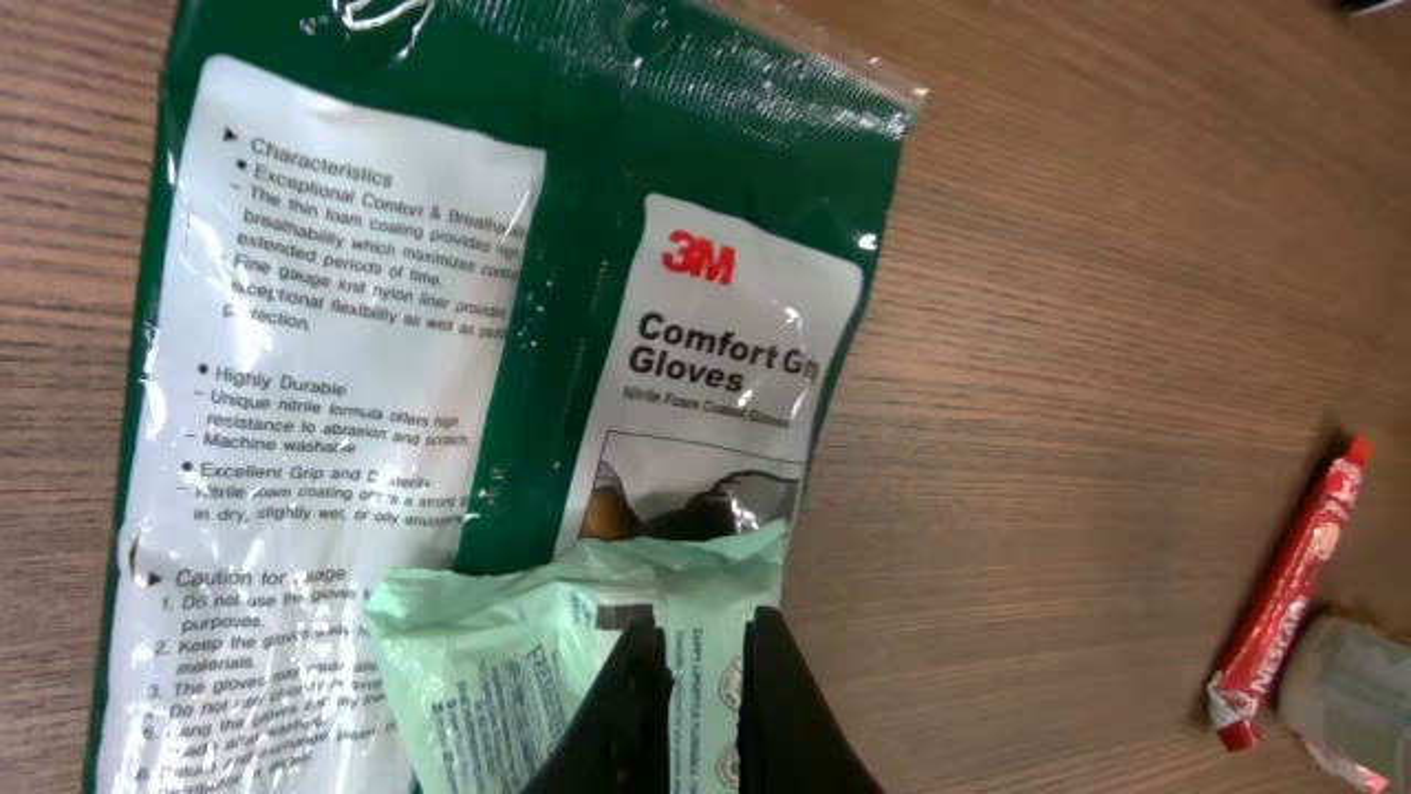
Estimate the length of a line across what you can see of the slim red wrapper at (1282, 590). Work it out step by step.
Real size ≈ 13.3 cm
Opposite edges: (1221, 742), (1335, 460)
Size in the image = √((1335 - 1221)² + (742 - 460)²) = 304 px
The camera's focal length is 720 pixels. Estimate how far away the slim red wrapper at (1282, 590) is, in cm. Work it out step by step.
Depth = focal length × real size / size in the image = 720 × 13.3 / 304 = 31.5 cm
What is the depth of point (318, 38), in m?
0.114
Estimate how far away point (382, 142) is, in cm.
12.1
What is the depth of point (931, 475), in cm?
20.5
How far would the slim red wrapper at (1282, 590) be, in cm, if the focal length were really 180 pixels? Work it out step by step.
Depth = focal length × real size / size in the image = 180 × 13.3 / 304 = 7.9 cm
